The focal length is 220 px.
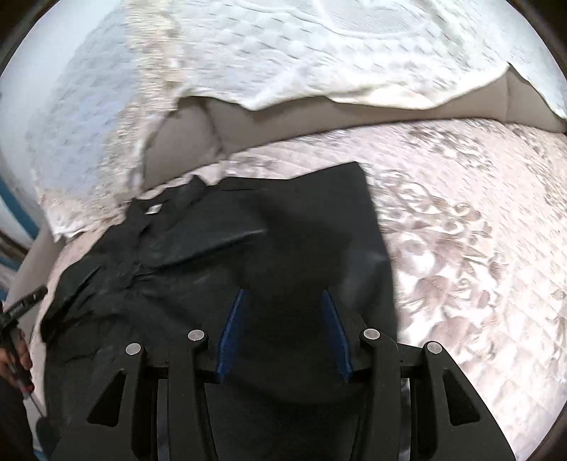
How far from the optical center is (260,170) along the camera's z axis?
317mm

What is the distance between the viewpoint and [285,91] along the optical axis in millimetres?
277

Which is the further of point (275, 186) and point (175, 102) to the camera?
point (175, 102)

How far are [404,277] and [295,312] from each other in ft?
0.283

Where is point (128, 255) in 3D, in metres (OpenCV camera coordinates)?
(-0.240, 0.028, 0.280)

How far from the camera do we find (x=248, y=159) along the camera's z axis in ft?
1.186

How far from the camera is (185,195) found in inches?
12.76

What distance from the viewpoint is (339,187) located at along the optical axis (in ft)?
0.744

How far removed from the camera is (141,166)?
365 millimetres

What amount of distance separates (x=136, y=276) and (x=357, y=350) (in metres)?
0.283

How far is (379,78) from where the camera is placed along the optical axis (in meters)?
0.241

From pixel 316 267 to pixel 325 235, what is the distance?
0.032 metres

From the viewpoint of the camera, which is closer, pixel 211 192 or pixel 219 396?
pixel 219 396

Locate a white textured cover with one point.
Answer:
[354, 53]

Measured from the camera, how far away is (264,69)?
0.268 metres

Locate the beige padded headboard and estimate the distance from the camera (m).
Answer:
[269, 121], 0.331 m

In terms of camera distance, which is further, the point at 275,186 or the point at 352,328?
the point at 275,186

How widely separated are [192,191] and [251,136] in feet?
0.475

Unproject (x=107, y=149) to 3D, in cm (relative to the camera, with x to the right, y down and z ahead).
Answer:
(-37.4, -18.8, 32.8)
